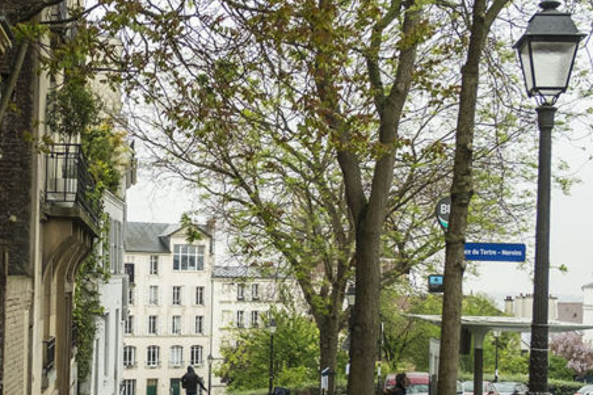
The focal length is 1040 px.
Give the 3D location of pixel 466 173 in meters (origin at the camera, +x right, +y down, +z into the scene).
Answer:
(1.60, -0.22, 10.29)

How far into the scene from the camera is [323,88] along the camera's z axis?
1309 centimetres

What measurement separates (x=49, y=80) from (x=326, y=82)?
7075mm

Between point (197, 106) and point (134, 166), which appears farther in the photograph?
point (134, 166)

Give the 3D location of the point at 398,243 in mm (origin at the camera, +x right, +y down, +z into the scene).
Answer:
(2921, 1357, 31018)

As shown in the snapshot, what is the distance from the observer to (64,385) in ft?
75.0

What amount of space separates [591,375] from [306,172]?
149ft

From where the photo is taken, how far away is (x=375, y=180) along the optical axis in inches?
724

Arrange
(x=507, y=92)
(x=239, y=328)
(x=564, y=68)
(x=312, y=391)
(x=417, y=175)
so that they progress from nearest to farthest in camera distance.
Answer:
(x=564, y=68)
(x=507, y=92)
(x=417, y=175)
(x=312, y=391)
(x=239, y=328)

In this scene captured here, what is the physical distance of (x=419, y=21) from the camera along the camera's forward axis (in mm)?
16816

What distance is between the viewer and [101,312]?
25.1m

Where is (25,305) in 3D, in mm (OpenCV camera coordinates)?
(-4126, 1636, 15477)

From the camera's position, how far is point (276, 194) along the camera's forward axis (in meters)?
29.9

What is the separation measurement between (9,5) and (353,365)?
8.62m

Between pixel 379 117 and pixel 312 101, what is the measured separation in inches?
238

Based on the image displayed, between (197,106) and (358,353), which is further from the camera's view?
(358,353)

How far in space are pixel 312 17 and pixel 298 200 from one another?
20978 millimetres

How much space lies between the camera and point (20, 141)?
52.8ft

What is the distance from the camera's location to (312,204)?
29351 millimetres

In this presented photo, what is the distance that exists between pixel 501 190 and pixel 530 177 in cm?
183

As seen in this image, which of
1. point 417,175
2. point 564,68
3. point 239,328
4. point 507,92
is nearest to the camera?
point 564,68

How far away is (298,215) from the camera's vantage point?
3300 centimetres
